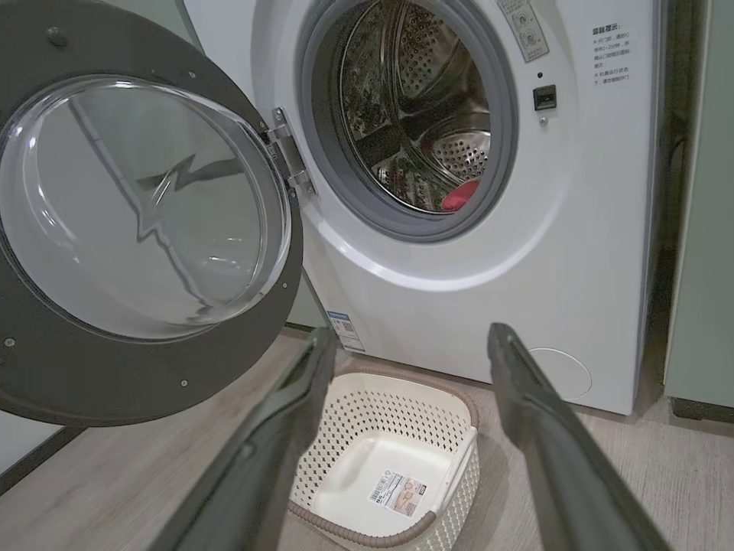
The basket located at 378,410 or the washing machine located at 593,252: which one is nearer the camera? Reply in plain English.
The washing machine is closer.
From the camera's point of view, how much farther is the point at 83,484 than the point at 716,255? Reply in plain English.
It's 21.1 in farther away.
Estimate the real-world distance between the point at 670,122 and the washing machine located at 593,252. Reply in plain English.
Estimated: 6.2 in.
how far away is the point at 670,122 from the camera in this shot
Reply in plain English.
Close to 13.9 in.
Please report the distance between the lens and the point at 345,379. Reply in plain English.
25.7 in, roughly.
Tell me which of the point at 474,287 and the point at 652,186 sits nearer to the lens. Reply in plain English.
It looks like the point at 652,186 is nearer.
please estimate depth for the point at 493,477
Reply in plain English.
Somewhere near 21.6 in.
How far would I have to move to get from the point at 716,255 to the basket located at 378,410 in a straight line? Reply in plain English.
Around 21.1 in.
